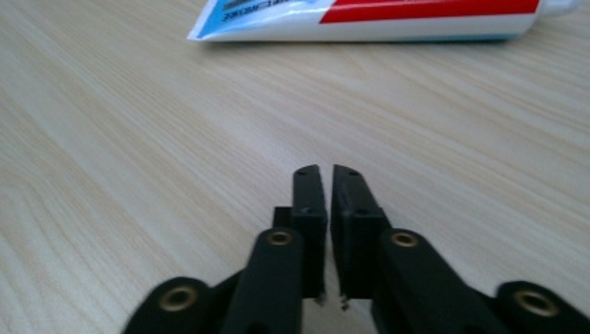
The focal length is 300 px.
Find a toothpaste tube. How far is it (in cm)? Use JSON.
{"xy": [234, 20], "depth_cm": 17.8}
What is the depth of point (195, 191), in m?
0.136
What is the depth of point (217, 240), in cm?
12.5
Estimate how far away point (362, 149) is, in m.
0.144
